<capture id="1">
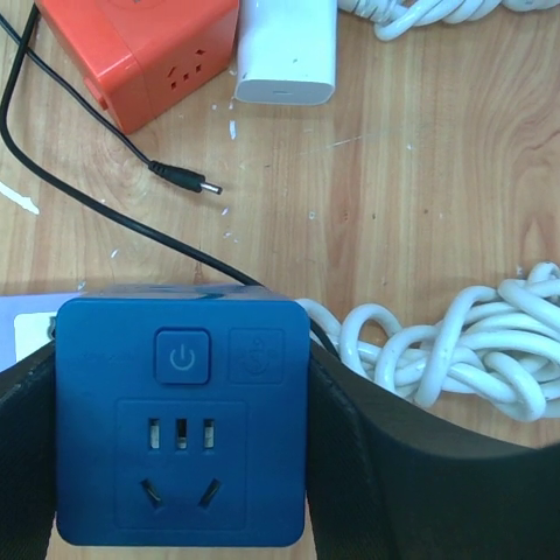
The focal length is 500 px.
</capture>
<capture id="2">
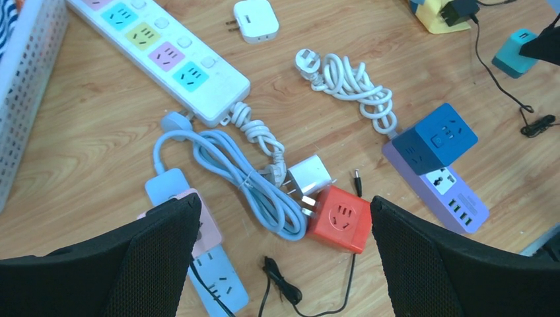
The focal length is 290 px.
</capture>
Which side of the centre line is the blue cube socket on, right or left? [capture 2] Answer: right
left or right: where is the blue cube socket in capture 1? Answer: left
